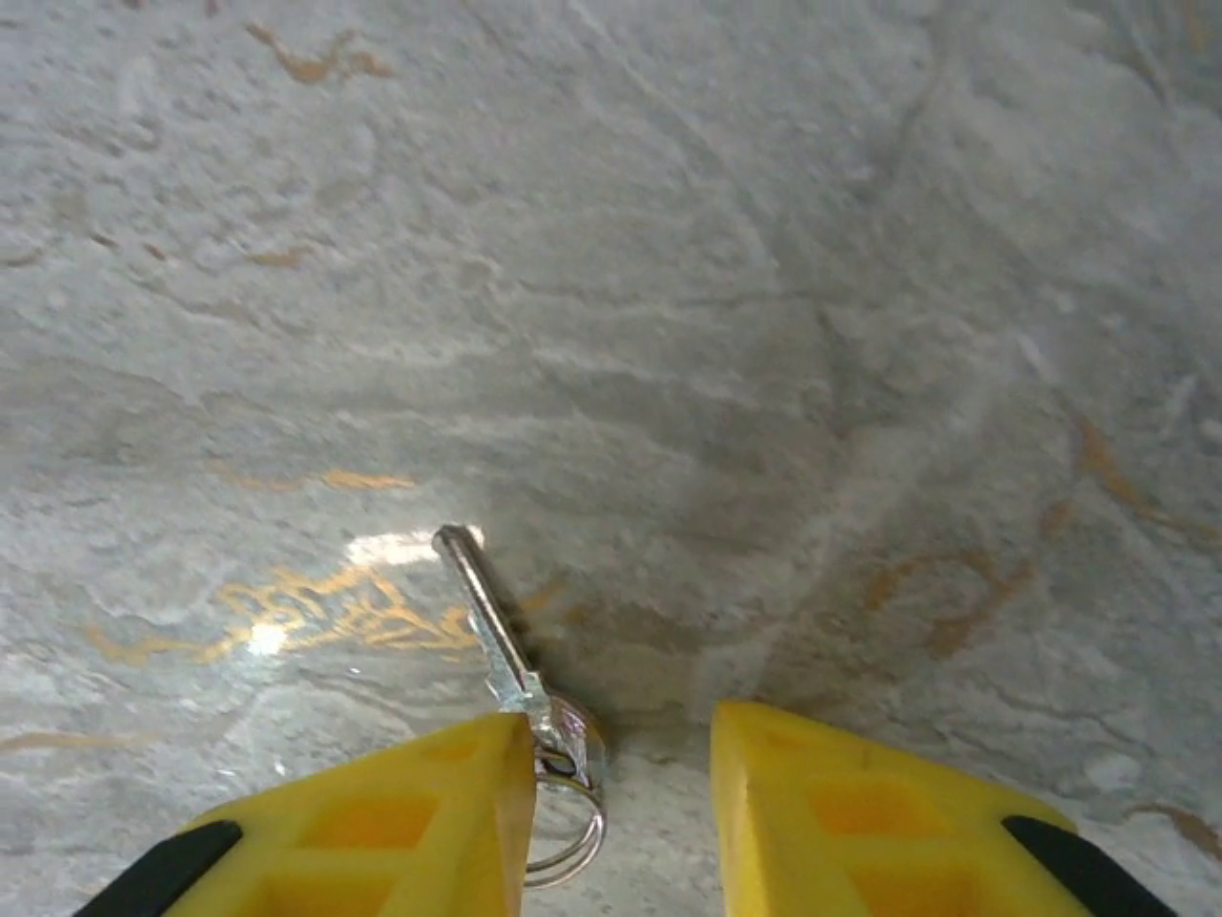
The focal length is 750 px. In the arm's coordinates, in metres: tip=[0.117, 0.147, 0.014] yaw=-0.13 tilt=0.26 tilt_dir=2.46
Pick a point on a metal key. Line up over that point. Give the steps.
Metal key: at (569, 749)
Going straight down, the gripper lands at: (629, 718)
Offset right in the image ≈ -0.008 m
Offset up in the image ≈ -0.004 m
Image right, in the arm's axes = (cos(yaw), sin(yaw)) = (cos(-0.13), sin(-0.13)) = (0.992, -0.130)
Image up, in the arm's axes = (-sin(yaw), cos(yaw)) = (0.130, 0.992)
Move = offset right × image right + offset up × image up = -0.008 × (0.992, -0.130) + (-0.004) × (0.130, 0.992) = (-0.008, -0.003) m
New position = tip + move = (0.117, 0.147) + (-0.008, -0.003) = (0.109, 0.144) m
Distance to move = √((-0.008)² + (-0.003)²) = 0.009 m
Lined up before moving (within 0.02 m)? 0.009 < 0.02, so yes
